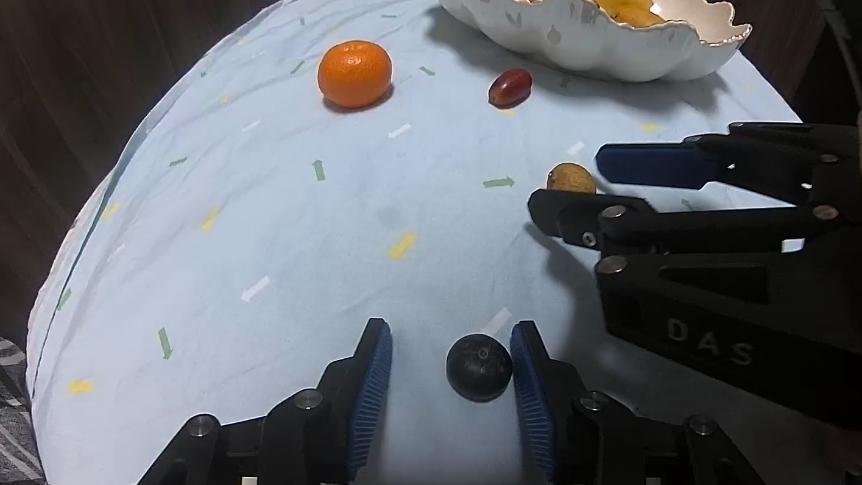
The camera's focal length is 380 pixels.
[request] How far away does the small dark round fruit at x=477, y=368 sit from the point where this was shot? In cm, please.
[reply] 10.9
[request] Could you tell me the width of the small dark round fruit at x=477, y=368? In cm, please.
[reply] 2.1
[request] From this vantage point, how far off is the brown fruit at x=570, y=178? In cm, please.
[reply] 15.1
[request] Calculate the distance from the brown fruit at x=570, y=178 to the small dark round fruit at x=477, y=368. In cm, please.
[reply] 8.8
